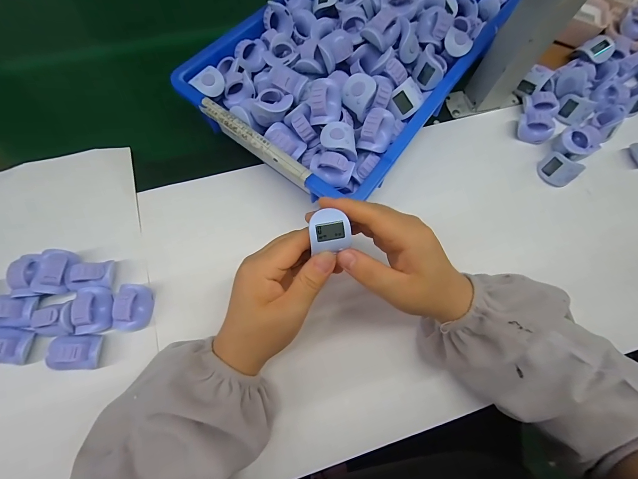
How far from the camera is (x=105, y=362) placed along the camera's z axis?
0.920 feet

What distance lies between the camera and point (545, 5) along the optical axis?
28.1 cm

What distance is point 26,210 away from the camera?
341 mm

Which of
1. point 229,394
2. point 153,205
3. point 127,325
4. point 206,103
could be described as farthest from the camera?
point 153,205

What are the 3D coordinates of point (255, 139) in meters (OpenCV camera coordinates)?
(-0.061, -0.096, 0.293)

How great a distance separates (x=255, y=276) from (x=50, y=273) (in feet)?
0.674

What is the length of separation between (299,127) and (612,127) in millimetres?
391

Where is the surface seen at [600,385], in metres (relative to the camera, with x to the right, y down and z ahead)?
(0.215, 0.111, 0.233)

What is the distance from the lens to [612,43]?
0.387 metres

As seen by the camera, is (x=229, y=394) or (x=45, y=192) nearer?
(x=229, y=394)

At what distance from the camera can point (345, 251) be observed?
8.98 inches

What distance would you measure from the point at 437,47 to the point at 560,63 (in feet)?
0.797

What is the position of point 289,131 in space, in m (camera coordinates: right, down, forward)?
(-0.030, -0.110, 0.311)

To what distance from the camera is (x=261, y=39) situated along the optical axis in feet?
1.175

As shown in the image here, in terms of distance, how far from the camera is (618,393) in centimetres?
23.1

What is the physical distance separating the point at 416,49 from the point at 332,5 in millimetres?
121

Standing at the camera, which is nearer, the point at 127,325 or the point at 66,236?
the point at 127,325

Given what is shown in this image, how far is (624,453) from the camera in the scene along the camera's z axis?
228mm

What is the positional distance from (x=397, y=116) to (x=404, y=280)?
0.186 metres

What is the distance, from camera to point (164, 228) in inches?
13.53

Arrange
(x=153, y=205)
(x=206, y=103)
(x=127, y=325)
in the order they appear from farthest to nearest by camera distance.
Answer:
(x=153, y=205) → (x=206, y=103) → (x=127, y=325)

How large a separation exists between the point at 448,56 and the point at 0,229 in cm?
52.3

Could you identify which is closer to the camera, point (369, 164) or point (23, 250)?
point (369, 164)
